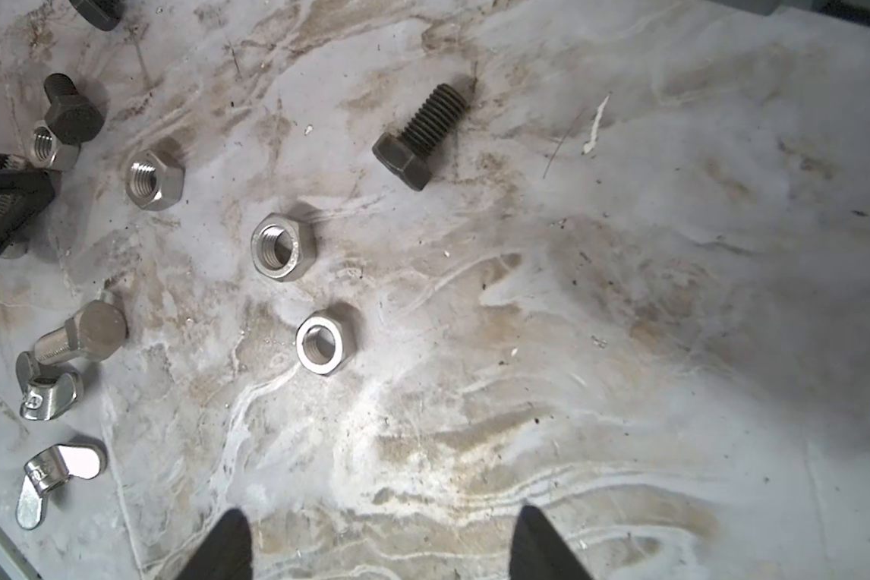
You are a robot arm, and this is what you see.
- From the wrist camera's view, if the gripper slides left, is it moving toward or away from the silver nut at <283, 242>?
- toward
- Were the photo printed and hung upside down on a wall, which of the silver nut at <283, 242> or the hex nut at <324, 334> would be seen nearer the floor?
- the silver nut
- If someone looks at this photo as it is, which side, right or left, should they search for the silver nut at <283, 242>?
- left
